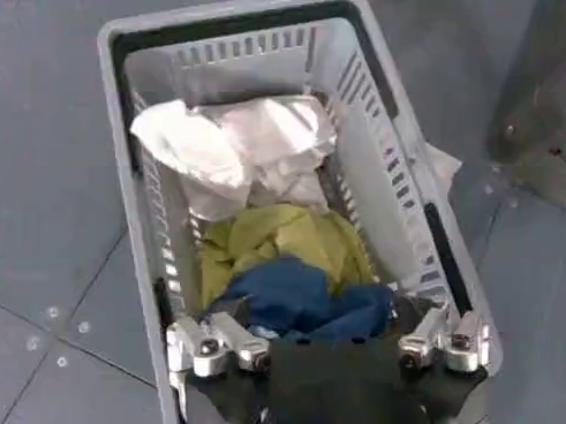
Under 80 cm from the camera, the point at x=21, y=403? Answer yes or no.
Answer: yes
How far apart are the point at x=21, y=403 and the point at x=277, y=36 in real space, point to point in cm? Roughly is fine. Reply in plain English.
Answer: Measured in 3D, the distance from the point at x=21, y=403 to the point at x=277, y=36 is 56 cm.
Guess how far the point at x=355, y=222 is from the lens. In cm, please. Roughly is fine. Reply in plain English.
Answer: Along the camera's viewing axis, the point at x=355, y=222 is 55 cm out.
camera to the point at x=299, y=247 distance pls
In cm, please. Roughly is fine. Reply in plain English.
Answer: The point at x=299, y=247 has a depth from the camera of 46 cm.
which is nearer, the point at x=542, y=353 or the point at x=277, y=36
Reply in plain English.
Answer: When the point at x=542, y=353 and the point at x=277, y=36 are compared by distance to the camera, the closer is the point at x=277, y=36.
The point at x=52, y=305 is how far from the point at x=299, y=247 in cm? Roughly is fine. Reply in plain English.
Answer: The actual distance between the point at x=299, y=247 and the point at x=52, y=305 is close to 35 cm.
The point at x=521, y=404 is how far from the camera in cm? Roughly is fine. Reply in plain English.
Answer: The point at x=521, y=404 appears at a camera distance of 52 cm.
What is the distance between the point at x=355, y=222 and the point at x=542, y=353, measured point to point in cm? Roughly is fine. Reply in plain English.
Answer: The point at x=542, y=353 lies at a distance from the point at x=355, y=222 of about 35 cm.
